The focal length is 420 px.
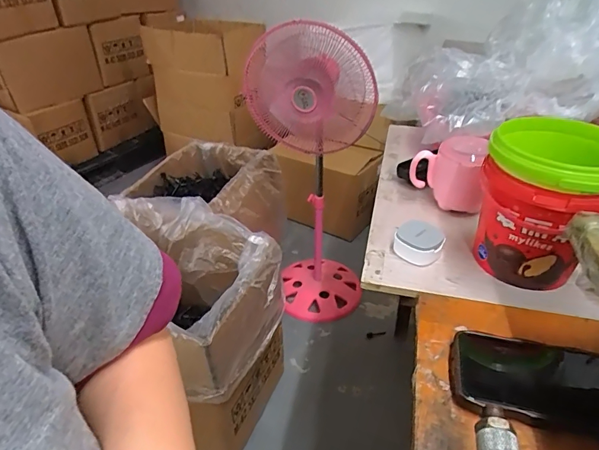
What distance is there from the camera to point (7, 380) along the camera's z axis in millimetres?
159

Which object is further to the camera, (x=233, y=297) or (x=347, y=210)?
(x=347, y=210)

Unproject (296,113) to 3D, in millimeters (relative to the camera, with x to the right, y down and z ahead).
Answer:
(-7, -280, 1065)

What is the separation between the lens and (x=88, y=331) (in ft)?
0.796

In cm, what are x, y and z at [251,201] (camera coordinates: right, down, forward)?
(-14.4, -7.1, 127.5)

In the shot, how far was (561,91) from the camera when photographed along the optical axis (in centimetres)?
66.3

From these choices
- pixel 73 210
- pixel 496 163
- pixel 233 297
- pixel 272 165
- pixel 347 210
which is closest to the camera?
pixel 73 210

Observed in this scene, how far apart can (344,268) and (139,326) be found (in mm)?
1300

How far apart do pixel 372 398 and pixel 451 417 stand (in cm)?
86.9

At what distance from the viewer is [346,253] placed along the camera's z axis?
1780 mm

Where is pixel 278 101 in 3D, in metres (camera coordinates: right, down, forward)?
(-0.054, -0.314, 1.077)

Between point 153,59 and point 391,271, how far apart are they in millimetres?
1702

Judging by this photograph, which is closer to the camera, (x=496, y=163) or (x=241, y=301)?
(x=496, y=163)

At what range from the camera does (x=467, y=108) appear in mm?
606

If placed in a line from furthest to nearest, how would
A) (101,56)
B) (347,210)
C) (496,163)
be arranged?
(101,56)
(347,210)
(496,163)

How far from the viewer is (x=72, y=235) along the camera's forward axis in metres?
0.216

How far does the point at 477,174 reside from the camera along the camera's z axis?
21.39 inches

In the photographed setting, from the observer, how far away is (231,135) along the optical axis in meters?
1.848

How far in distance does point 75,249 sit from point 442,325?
0.344 m

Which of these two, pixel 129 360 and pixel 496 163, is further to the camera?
pixel 496 163

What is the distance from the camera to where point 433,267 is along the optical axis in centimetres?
50.0

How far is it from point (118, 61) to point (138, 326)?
7.540ft

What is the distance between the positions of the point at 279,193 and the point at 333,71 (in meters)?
0.497
